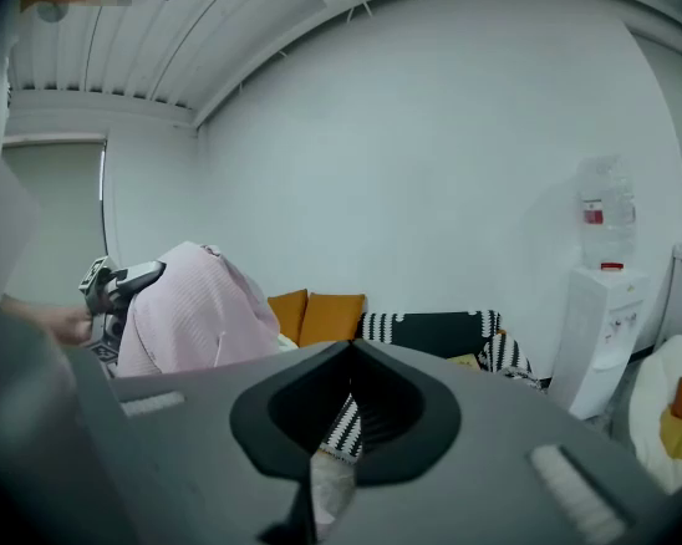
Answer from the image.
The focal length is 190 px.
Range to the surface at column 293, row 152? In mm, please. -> 1282 mm
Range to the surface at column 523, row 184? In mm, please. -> 689 mm
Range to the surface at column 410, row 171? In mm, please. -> 962 mm
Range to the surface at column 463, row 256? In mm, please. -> 959 mm
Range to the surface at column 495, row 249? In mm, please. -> 861 mm
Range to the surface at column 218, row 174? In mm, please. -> 1772 mm
